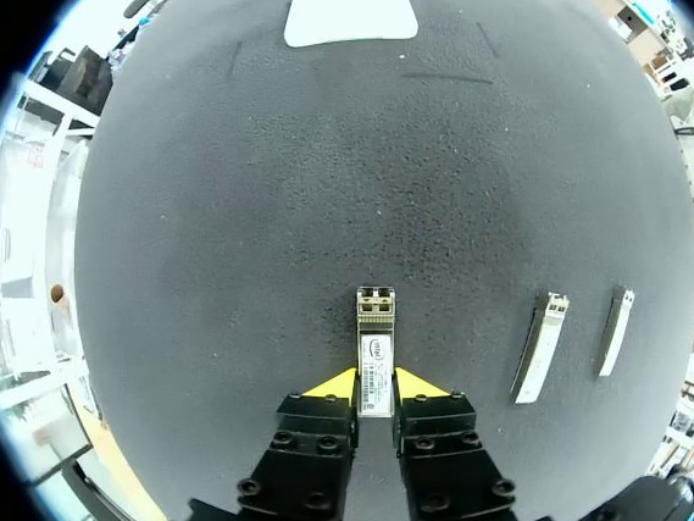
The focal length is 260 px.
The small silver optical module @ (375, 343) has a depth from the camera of 3.8 inches.
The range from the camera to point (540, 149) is 3.9 inches.
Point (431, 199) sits 4.1 inches from the camera.
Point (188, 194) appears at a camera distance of 4.5 inches.
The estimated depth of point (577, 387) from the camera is 3.5 inches.
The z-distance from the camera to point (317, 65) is 4.4 inches.
